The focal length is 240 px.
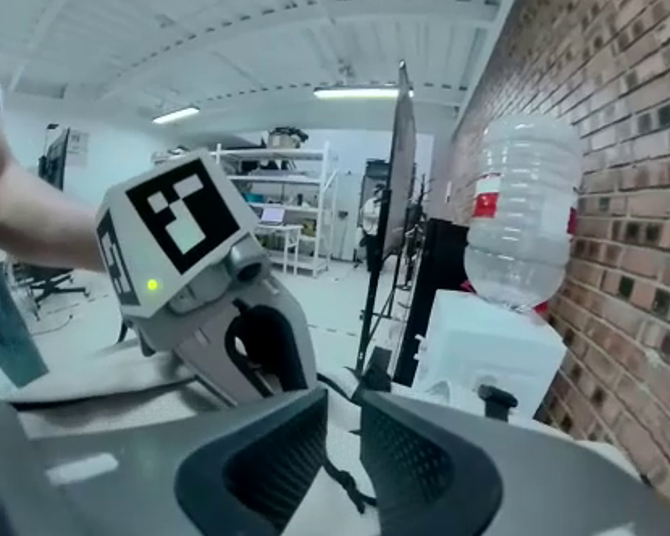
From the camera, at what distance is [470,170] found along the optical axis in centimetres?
194.8

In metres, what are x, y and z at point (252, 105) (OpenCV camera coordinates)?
(-1.401, -2.716, 3.584)

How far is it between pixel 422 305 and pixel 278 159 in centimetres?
350.6

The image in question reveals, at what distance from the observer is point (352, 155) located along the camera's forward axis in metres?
3.985

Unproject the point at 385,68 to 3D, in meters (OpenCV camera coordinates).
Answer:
(0.583, -2.468, 2.493)

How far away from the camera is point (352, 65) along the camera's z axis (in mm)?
2519

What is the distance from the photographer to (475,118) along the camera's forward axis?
6.051ft

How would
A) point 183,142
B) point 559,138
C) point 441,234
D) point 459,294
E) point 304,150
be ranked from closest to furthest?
point 559,138 → point 459,294 → point 441,234 → point 304,150 → point 183,142

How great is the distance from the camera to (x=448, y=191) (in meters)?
3.072

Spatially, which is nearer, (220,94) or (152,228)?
(152,228)

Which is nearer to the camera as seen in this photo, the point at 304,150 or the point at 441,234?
the point at 441,234

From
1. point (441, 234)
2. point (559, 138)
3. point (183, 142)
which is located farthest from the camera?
point (183, 142)

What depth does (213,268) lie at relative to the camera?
0.148 m

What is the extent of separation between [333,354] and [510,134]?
1.815 metres

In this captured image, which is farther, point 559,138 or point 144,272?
point 559,138

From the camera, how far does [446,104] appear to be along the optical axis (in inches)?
107.16

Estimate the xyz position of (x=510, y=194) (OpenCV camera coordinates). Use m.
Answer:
(0.357, -0.154, 0.419)

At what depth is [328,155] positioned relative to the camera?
10.434 ft

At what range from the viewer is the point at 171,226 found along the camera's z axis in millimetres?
113

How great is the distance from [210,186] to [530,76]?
141.6 centimetres

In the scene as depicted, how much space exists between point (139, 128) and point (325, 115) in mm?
3497

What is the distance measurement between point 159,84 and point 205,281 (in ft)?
15.865

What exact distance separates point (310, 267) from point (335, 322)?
53.77 inches
